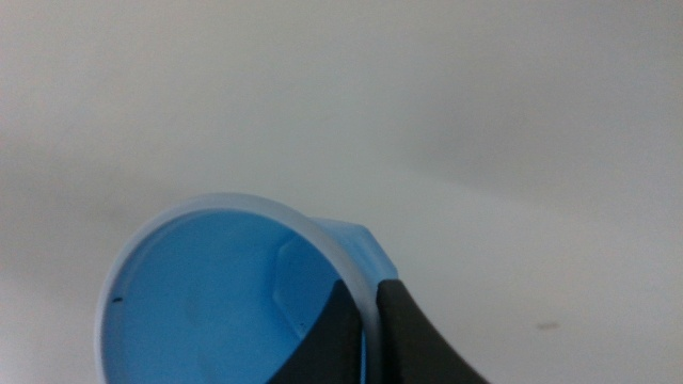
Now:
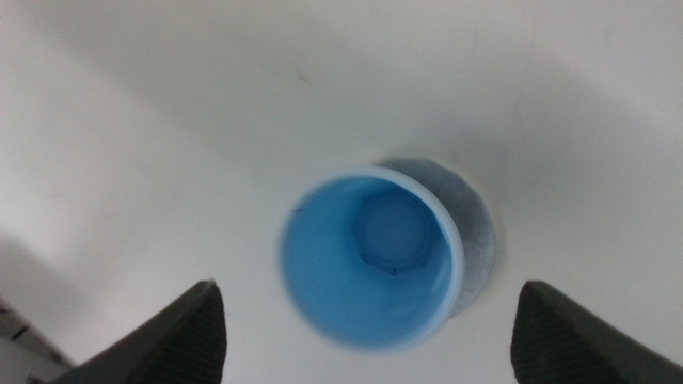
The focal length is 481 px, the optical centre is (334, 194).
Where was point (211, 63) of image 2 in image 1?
[37, 227]
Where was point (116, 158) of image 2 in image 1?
out of view
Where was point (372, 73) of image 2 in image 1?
[166, 195]
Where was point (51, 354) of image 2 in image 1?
out of view
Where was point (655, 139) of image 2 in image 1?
[396, 182]
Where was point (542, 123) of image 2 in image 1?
[308, 196]
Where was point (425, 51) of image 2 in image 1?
[201, 166]
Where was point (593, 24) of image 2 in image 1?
[317, 108]
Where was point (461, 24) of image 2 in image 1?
[221, 137]
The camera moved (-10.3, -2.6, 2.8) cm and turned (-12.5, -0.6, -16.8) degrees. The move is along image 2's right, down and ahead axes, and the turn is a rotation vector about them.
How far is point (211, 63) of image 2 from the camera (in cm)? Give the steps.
In image 1: (37, 227)
Lens distortion: small
Corrected for the turn = (37, 227) rotated by (12.5, 0.6, 16.8) degrees = (54, 34)
Disparity in x = 54 - 211 = -157 px
Pixels from centre = 54 - 334 = -280 px
Depth = (focal length * move right - pixels from centre * move ahead) / disparity = (481 * (-10.3) - (-280) * 2.8) / (-157) = (-4954.3 - (-784)) / (-157) = -4170.3 / (-157) = 26.6 cm
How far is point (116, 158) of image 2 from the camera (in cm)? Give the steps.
In image 1: out of view, so can't triangulate
Estimated depth ~ 28.8 cm
